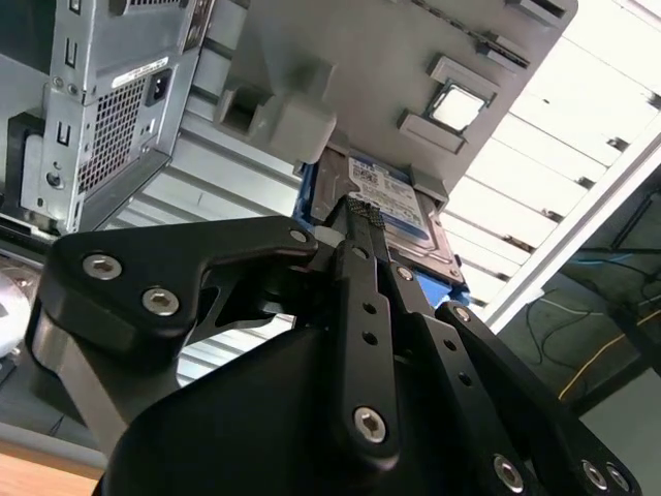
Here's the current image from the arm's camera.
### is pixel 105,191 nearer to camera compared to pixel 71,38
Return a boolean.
false

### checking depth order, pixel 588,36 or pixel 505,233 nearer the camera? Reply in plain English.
Going with pixel 588,36.

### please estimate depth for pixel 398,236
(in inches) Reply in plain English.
Pixel 398,236 sits about 9.9 inches away.

